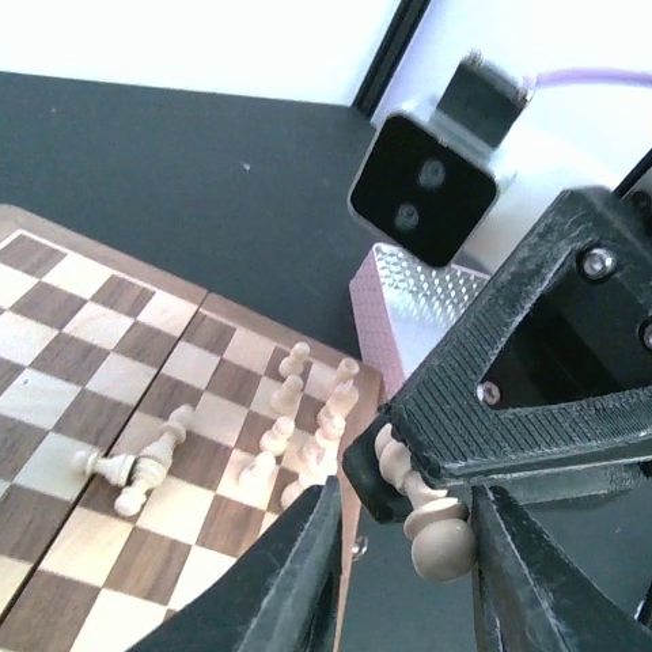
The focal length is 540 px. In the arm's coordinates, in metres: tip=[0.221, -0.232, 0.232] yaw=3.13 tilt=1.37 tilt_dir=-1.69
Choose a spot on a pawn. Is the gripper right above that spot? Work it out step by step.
Pawn: at (291, 366)
Where the gripper would land: (407, 513)
Error right in the picture: about 0.004 m
Error up in the picture: about 0.213 m
Picture right, in the arm's axes = (cos(yaw), sin(yaw)) = (cos(3.13), sin(3.13)) = (-1.000, 0.012)
Picture up, in the arm's axes = (-sin(yaw), cos(yaw)) = (-0.012, -1.000)
Move = error right * picture right + error up * picture up = 0.004 * (-1.000, 0.012) + 0.213 * (-0.012, -1.000) = (-0.007, -0.213) m
New position = tip + move = (0.221, -0.232) + (-0.007, -0.213) = (0.214, -0.445) m
Distance to move = sqrt((-0.007)^2 + (-0.213)^2) = 0.213 m
Lined up (within 0.02 m)? 0.213 >= 0.02, so no
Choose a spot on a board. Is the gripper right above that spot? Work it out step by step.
Board: at (93, 342)
Where the gripper would land: (407, 513)
Error right in the picture: about -0.112 m
Error up in the picture: about 0.183 m
Picture right, in the arm's axes = (cos(yaw), sin(yaw)) = (cos(3.13), sin(3.13)) = (-1.000, 0.012)
Picture up, in the arm's axes = (-sin(yaw), cos(yaw)) = (-0.012, -1.000)
Move = error right * picture right + error up * picture up = -0.112 * (-1.000, 0.012) + 0.183 * (-0.012, -1.000) = (0.110, -0.184) m
New position = tip + move = (0.221, -0.232) + (0.110, -0.184) = (0.331, -0.416) m
Distance to move = sqrt(0.110^2 + (-0.184)^2) = 0.214 m
Lined up (within 0.02 m)? 0.214 >= 0.02, so no
